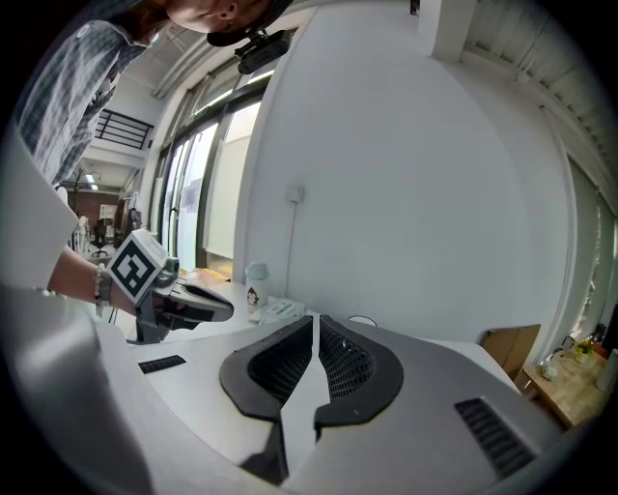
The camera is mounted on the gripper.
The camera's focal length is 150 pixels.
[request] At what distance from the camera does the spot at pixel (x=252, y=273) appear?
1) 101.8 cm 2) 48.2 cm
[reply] 2
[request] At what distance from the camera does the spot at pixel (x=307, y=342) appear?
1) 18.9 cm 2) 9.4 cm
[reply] 2
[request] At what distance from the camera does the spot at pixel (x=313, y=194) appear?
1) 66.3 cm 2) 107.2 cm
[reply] 1
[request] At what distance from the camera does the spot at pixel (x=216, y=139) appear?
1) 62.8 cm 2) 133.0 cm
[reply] 2
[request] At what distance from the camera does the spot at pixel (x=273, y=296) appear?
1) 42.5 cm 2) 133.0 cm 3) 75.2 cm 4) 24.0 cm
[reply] 3
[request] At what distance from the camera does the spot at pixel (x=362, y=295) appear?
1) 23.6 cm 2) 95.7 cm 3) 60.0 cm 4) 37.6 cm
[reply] 3
